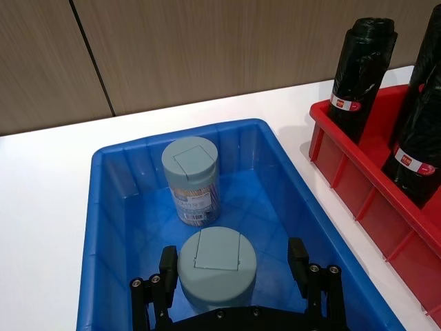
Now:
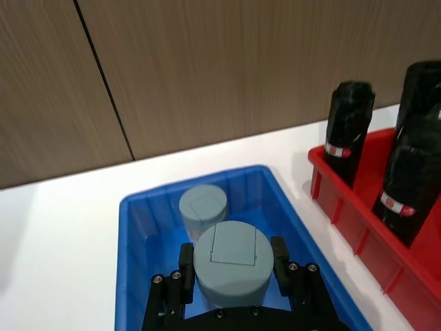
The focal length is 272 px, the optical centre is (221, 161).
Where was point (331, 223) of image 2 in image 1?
[331, 187]
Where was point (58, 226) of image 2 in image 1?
[26, 184]
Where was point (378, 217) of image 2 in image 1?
[390, 178]
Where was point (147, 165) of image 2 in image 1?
[129, 122]
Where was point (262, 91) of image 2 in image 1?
[259, 42]
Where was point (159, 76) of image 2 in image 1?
[142, 15]
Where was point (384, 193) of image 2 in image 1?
[399, 150]
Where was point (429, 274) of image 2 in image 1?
out of view
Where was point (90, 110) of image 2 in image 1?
[61, 53]
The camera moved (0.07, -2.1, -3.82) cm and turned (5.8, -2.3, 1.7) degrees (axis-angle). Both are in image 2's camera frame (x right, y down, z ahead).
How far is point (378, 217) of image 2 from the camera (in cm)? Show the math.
Same point in image 1: (390, 178)
Lens distortion: small
Without the rotation = (390, 178) rotated by (-5.8, 2.3, -1.7) degrees = (408, 201)
Parallax in x = 408 - 378 = 30 px
Pixels from centre = 408 - 221 = 187 px
Depth = (focal length × move right - pixels from centre × move ahead) / parallax = (272 × 0.07 - 187 × (-3.82)) / 30 = (19.04 - (-714.34)) / 30 = 733.38 / 30 = 24.4 cm
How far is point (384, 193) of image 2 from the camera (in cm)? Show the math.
Same point in image 1: (399, 150)
Lens distortion: small
Without the rotation = (399, 150) rotated by (-5.8, 2.3, -1.7) degrees = (415, 172)
Parallax in x = 415 - 384 = 31 px
Pixels from centre = 415 - 221 = 194 px
Depth = (focal length × move right - pixels from centre × move ahead) / parallax = (272 × 0.07 - 194 × (-3.82)) / 31 = (19.04 - (-741.08)) / 31 = 760.12 / 31 = 24.5 cm
